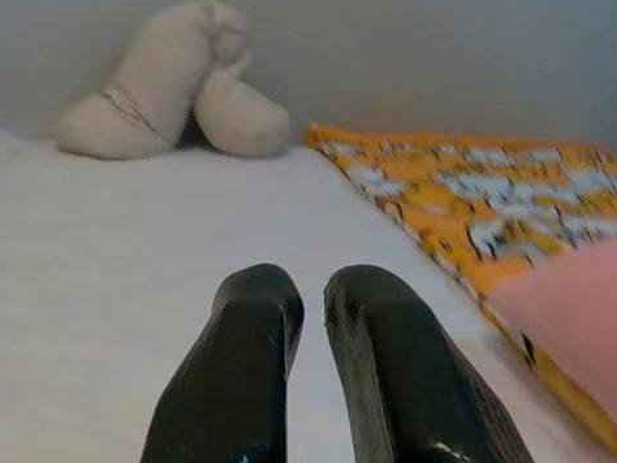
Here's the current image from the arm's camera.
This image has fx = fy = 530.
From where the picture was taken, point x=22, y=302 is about 48.2 centimetres away.
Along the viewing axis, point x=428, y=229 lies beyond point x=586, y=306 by 36.6 centimetres.
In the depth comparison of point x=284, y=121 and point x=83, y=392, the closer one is point x=83, y=392.
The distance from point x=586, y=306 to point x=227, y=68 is 84.3 centimetres.
